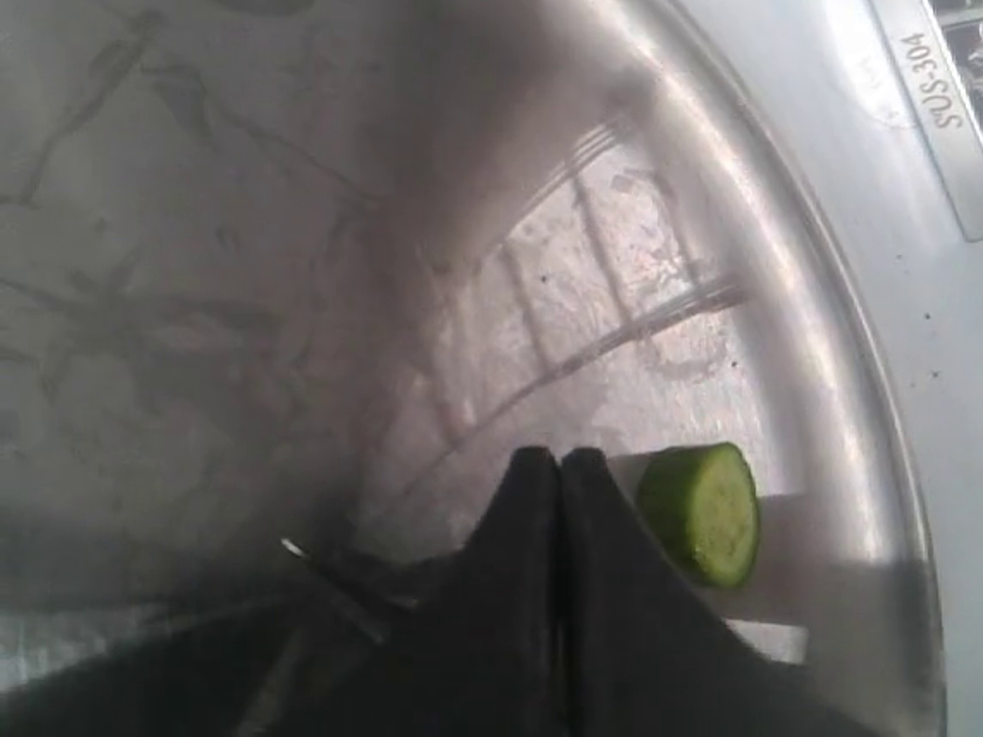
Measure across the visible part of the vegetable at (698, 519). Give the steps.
Physical span ~ 2.5 cm
Endpoints: (698, 446), (698, 582)
Span in pixels = 582 - 446 = 136 px
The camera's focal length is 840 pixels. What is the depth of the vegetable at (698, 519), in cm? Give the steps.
Depth = focal length * physical span / span in pixels = 840 * 2.5 / 136 = 15.4 cm
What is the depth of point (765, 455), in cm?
18.7
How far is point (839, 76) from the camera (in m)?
0.254
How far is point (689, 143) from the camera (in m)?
0.196
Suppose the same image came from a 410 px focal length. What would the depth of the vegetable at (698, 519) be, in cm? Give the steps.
Depth = focal length * physical span / span in pixels = 410 * 2.5 / 136 = 7.5 cm
